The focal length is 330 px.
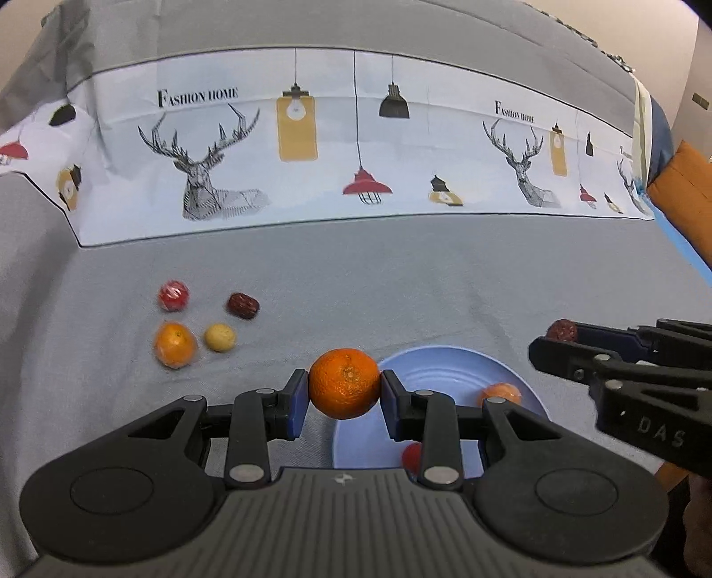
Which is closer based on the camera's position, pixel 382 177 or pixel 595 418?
pixel 595 418

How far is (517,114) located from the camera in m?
0.559

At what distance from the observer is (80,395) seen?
218mm

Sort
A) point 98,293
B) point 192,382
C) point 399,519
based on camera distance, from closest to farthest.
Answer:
point 399,519, point 192,382, point 98,293

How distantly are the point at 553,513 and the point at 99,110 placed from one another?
1.969 feet

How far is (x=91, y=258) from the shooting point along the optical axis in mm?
320

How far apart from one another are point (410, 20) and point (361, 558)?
65.8cm

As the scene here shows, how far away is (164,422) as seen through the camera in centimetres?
7.9

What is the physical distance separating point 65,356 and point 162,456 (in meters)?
0.297

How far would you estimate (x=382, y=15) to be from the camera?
0.405m

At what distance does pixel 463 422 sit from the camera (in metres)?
0.094

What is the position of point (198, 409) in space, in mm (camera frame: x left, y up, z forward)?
(44, -33, 88)

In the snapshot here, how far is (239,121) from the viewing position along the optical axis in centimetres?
43.6

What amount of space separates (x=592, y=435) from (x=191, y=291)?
1.511 feet

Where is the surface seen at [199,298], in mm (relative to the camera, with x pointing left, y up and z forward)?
(153, -1, 321)

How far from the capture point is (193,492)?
0.050m

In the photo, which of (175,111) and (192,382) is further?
(175,111)

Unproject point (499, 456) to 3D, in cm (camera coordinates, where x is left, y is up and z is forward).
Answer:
(-3.6, -3.8, 6.6)

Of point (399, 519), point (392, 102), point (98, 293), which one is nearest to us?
point (399, 519)

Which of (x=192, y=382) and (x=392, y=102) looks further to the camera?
(x=392, y=102)

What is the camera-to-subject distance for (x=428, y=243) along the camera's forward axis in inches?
17.12

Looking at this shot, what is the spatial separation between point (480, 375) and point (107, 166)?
578mm

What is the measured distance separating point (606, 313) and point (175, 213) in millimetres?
648
